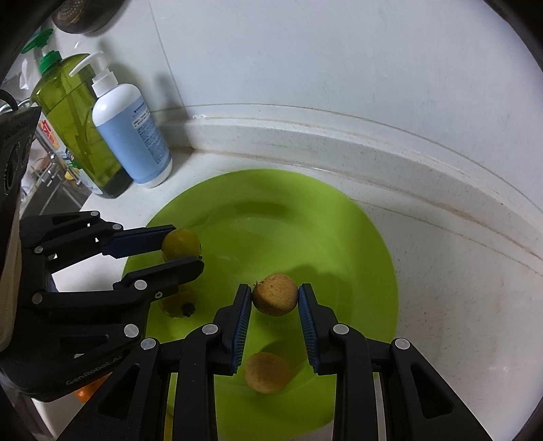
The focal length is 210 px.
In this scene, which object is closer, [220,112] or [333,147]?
[333,147]

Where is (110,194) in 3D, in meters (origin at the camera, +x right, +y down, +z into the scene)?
(-0.230, -0.054, 0.225)

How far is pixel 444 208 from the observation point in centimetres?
17.2

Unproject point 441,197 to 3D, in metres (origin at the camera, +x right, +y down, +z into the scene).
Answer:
(0.176, -0.038, 0.167)

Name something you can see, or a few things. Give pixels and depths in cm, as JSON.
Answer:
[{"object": "brown fruit", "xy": [276, 294], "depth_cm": 11.1}]

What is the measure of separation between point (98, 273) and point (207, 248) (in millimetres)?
152

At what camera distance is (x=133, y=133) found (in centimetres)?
16.1

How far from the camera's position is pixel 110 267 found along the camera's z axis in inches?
7.04

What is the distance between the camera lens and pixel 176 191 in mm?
221

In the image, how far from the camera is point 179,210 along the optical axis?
0.180 meters

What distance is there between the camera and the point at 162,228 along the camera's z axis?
13.5 cm

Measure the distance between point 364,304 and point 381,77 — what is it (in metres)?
0.174

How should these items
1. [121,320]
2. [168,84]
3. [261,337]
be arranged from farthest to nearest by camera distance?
[168,84] > [261,337] > [121,320]

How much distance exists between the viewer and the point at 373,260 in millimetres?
139

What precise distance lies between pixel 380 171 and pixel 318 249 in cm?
10.4

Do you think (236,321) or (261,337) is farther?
(261,337)

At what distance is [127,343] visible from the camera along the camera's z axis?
0.061 metres

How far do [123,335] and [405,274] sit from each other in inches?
7.59
